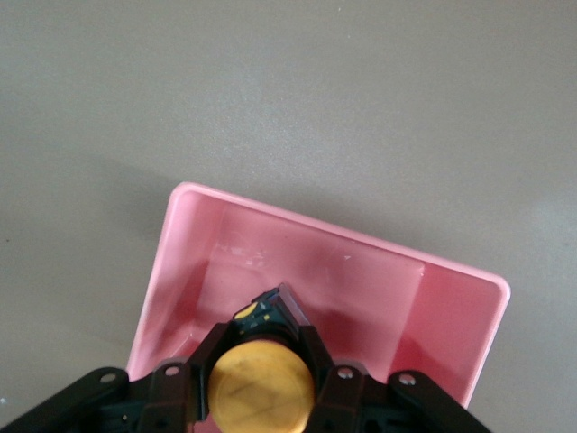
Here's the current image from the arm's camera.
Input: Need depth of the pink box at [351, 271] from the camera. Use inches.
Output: 8.3 in
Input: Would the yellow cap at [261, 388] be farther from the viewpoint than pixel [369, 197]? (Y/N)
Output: N
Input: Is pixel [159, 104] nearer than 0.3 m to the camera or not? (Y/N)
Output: Y
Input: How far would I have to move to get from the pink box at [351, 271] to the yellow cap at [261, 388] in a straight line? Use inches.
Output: 4.1 in
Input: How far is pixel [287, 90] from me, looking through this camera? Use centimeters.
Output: 20.4 cm
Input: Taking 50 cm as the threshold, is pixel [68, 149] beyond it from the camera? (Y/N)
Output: N
